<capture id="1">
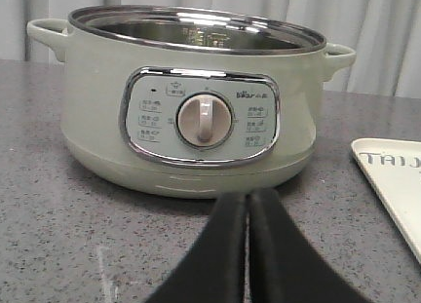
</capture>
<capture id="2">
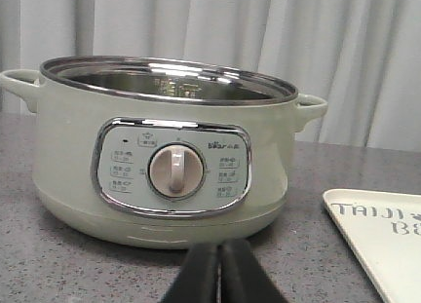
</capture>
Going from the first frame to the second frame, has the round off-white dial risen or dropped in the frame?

dropped

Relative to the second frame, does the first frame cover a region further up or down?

down

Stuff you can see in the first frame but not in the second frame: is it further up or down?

down

